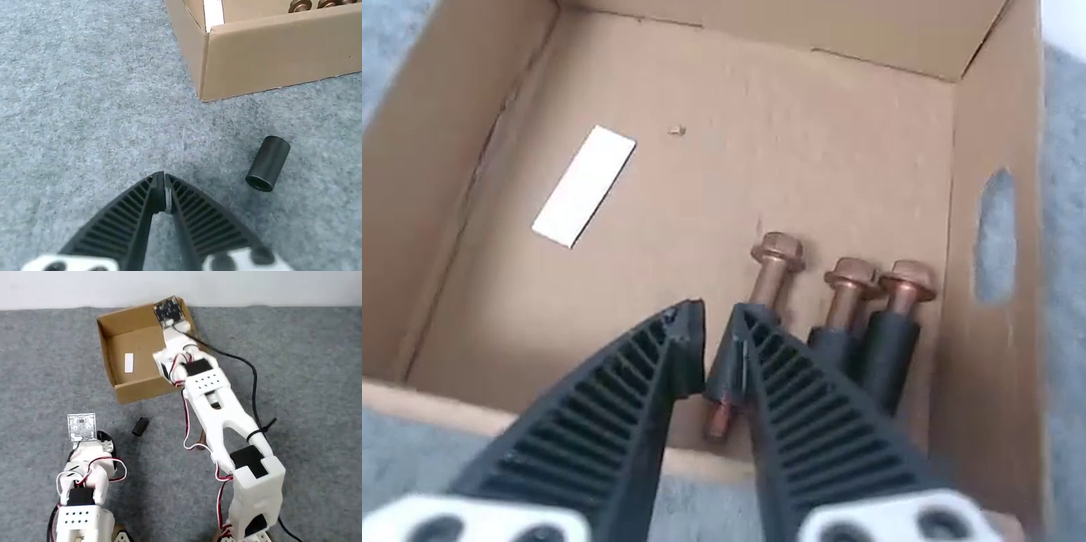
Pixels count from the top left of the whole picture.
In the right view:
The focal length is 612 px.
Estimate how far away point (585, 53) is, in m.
0.27
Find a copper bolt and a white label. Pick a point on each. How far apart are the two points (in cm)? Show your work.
Copper bolt: pixel (775, 265), depth ~ 22.4 cm
White label: pixel (584, 185), depth ~ 24.0 cm
Gap across the image ~ 8.0 cm
Depth gap = 24.0 - 22.4 = 1.6 cm
Straight-line distance = sqrt(gap across the image**2 + depth gap**2) = sqrt(8.0**2 + 1.6**2) = 8.2 cm
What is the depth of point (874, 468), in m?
0.09
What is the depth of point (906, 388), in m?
0.22
